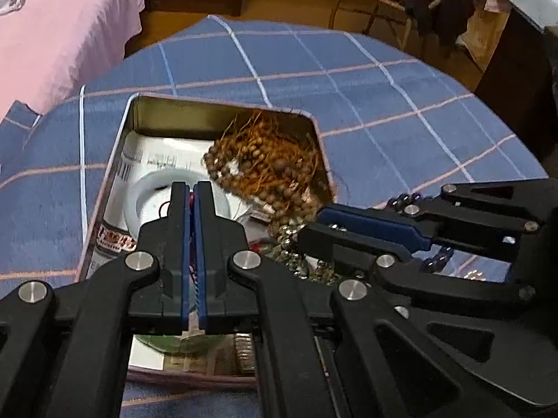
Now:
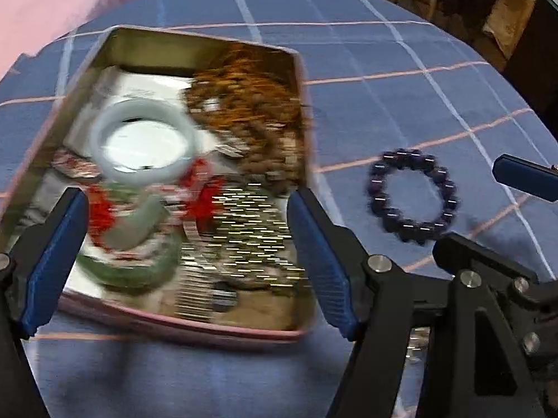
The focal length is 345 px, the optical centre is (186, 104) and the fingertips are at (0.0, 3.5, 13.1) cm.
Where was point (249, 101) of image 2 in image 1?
[272, 165]
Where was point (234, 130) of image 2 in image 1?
[262, 195]
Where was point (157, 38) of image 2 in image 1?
[176, 104]
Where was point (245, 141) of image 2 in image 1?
[272, 205]
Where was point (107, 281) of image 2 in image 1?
[166, 349]
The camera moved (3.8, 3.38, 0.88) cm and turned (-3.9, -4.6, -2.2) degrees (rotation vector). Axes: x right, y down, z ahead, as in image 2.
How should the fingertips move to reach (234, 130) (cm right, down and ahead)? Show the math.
Same point in image 1: (262, 195)
Lens distortion: small
With the camera's turn undone = (262, 195) rotated by (3.9, 4.6, 2.2) degrees = (287, 175)
Parallax in x = 287 - 234 = 53 px
Pixels from centre = 287 - 186 = 101 px
Depth = (focal length * move right - pixels from centre * move ahead) / parallax = (345 * 3.8 - 101 * 0.88) / 53 = (1311 - 88.88) / 53 = 1222.12 / 53 = 23.1 cm
Right of the camera = (x - centre x) * depth / focal length = (234 - 186) * 23.1 / 345 = 3.2 cm
Down from the camera = (y - centre y) * depth / focal length = (130 - 104) * 23.1 / 345 = 1.7 cm
Offset = (right, down, depth) - fingertips = (3.2, 1.7, 23.1) - (0.0, 3.5, 13.1) = (3.2, -1.8, 10.0) cm
Is that point where the fingertips would close? no
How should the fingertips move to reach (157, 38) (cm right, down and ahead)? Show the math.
Same point in image 1: (176, 104)
Lens distortion: small
With the camera's turn undone = (176, 104) rotated by (3.9, 4.6, 2.2) degrees = (204, 81)
Parallax in x = 204 - 157 = 47 px
Pixels from centre = 204 - 186 = 18 px
Depth = (focal length * move right - pixels from centre * move ahead) / parallax = (345 * 3.8 - 18 * 0.88) / 47 = (1311 - 15.84) / 47 = 1295.16 / 47 = 27.6 cm
Right of the camera = (x - centre x) * depth / focal length = (157 - 186) * 27.6 / 345 = -2.3 cm
Down from the camera = (y - centre y) * depth / focal length = (38 - 104) * 27.6 / 345 = -5.3 cm
Offset = (right, down, depth) - fingertips = (-2.3, -5.3, 27.6) - (0.0, 3.5, 13.1) = (-2.3, -8.8, 14.5) cm
Is that point where the fingertips would close? no
